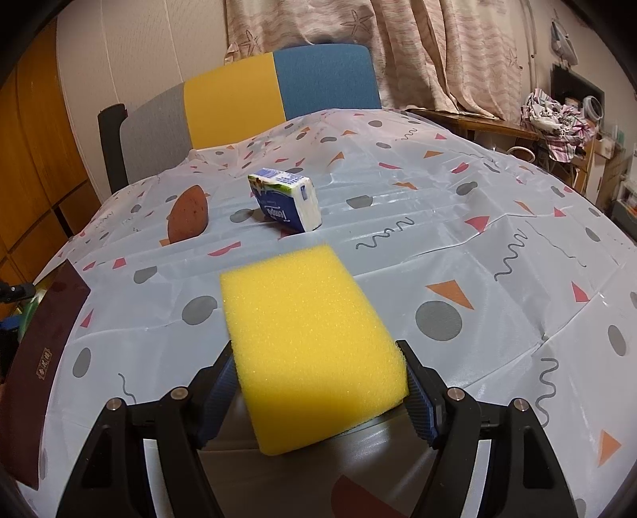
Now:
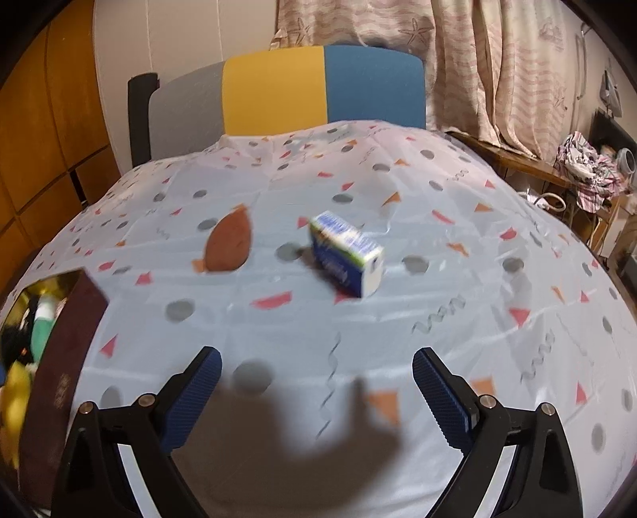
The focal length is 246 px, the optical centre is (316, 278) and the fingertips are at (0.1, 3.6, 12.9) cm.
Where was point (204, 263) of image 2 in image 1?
[169, 240]
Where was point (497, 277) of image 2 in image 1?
[451, 201]
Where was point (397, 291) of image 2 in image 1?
[340, 222]
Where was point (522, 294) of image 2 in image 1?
[478, 206]
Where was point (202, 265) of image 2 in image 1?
[167, 242]
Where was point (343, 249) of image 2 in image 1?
[273, 184]
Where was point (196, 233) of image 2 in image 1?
[164, 222]
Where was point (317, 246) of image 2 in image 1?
[260, 199]
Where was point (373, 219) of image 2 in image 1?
[319, 177]
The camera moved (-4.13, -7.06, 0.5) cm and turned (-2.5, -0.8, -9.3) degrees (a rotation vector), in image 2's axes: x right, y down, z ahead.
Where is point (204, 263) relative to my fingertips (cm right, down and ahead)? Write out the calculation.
Match in image 1: (169, 240)
Lens distortion: too large to triangulate
Depth by eye ≈ 25.6 cm
Right of the camera ≈ -12.6 cm
Down from the camera ≈ -1.6 cm
From the fingertips = (right, down, depth) − fingertips = (-12.6, -1.6, 25.6) − (0.1, 3.6, 12.9) = (-12.7, -5.2, 12.7) cm
Between the fingers? no
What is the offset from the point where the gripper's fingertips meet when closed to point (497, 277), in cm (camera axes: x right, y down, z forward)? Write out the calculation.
Match in image 1: (451, 201)
Lens distortion: too large to triangulate
Depth by eye ≈ 22.6 cm
Right of the camera ≈ 20.9 cm
Down from the camera ≈ -0.2 cm
From the fingertips = (right, down, depth) − fingertips = (20.9, -0.2, 22.6) − (0.1, 3.6, 12.9) = (20.8, -3.8, 9.7) cm
Between the fingers? no
